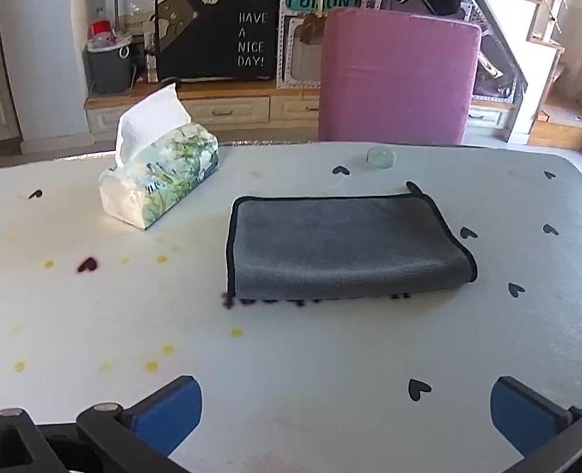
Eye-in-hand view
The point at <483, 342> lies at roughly 0.445 meters from the camera.
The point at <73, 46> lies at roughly 1.830 meters from the camera.
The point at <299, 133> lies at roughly 2.223 meters from the camera.
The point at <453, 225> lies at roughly 0.598 meters from the camera.
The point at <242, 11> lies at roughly 1.907 meters from the camera.
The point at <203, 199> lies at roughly 0.619 meters from the camera.
